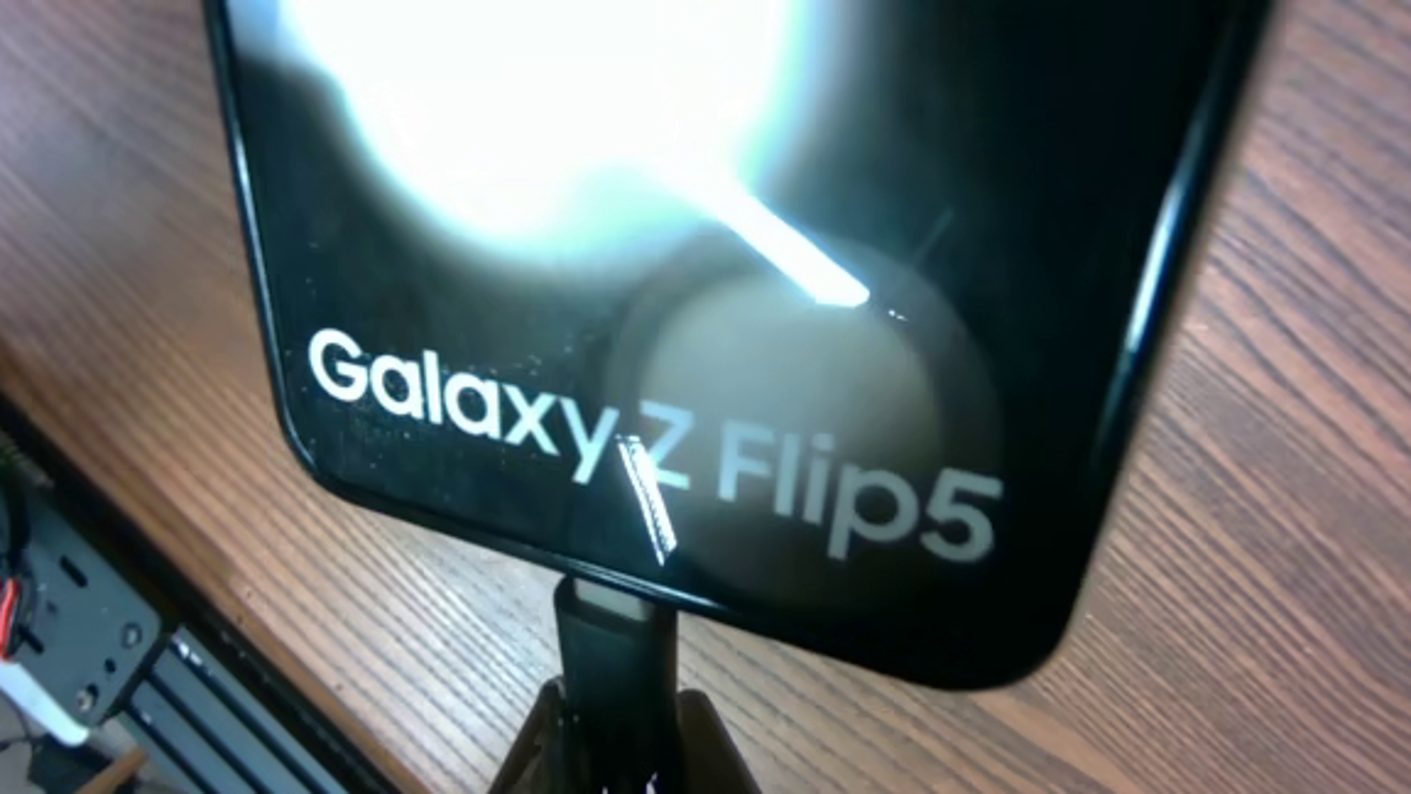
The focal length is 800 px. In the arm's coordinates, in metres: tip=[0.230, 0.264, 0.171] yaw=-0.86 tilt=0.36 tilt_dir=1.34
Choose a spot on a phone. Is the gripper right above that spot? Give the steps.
Phone: pixel (721, 265)
Spot straight below the gripper: (770, 469)
Error right in the picture ≈ 0.013 m (as if seen from straight overhead; perspective puts the point's pixel left of the landing spot)
Error up in the picture ≈ 0.052 m
Picture right, in the arm's axes = (cos(yaw), sin(yaw)) = (cos(-0.86), sin(-0.86)) = (0.652, -0.758)
Picture up, in the arm's axes = (-sin(yaw), cos(yaw)) = (0.758, 0.652)
Move = error right × picture right + error up × picture up = 0.013 × (0.652, -0.758) + 0.052 × (0.758, 0.652) = (0.048, 0.024) m
New position = tip + move = (0.230, 0.264) + (0.048, 0.024) = (0.278, 0.288) m
Length of the move = √(0.048² + 0.024²) = 0.054 m
Lined up (within 0.02 m)? 0.054 ≥ 0.02, so no
